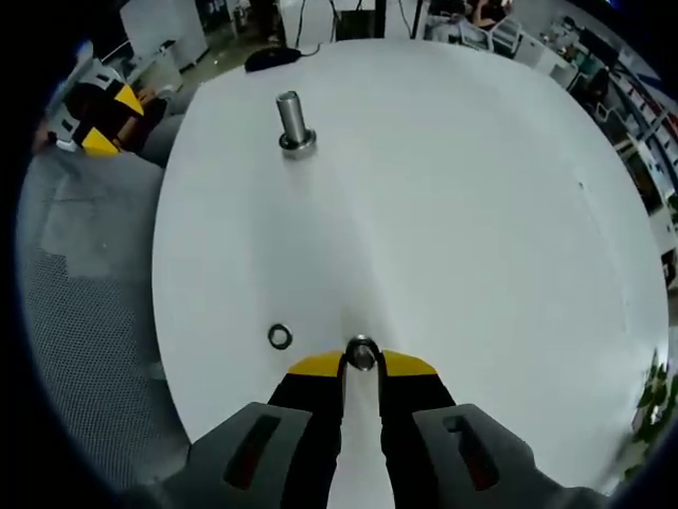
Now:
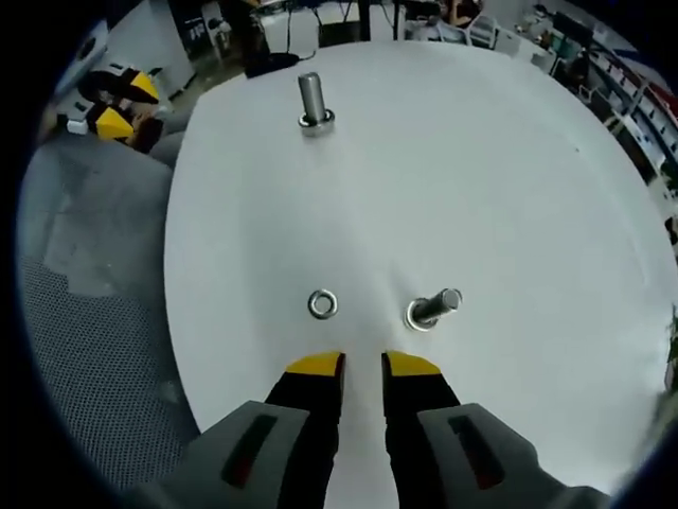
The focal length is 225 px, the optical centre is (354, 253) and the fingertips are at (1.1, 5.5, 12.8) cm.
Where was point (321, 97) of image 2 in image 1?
[302, 118]
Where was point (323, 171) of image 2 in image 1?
[303, 194]
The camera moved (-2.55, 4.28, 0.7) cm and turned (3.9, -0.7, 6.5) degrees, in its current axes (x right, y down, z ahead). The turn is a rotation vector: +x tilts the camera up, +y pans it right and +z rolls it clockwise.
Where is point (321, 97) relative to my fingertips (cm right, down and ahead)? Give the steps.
Same point in image 1: (302, 118)
Lens distortion: too large to triangulate
Depth by eye ≈ 17.0 cm
Right of the camera ≈ -3.1 cm
Down from the camera ≈ -14.5 cm
From the fingertips = (right, down, depth) - fingertips = (-3.1, -14.5, 17.0) - (1.1, 5.5, 12.8) = (-4.2, -20.0, 4.2) cm
Would the fingertips close on that exact spot? no
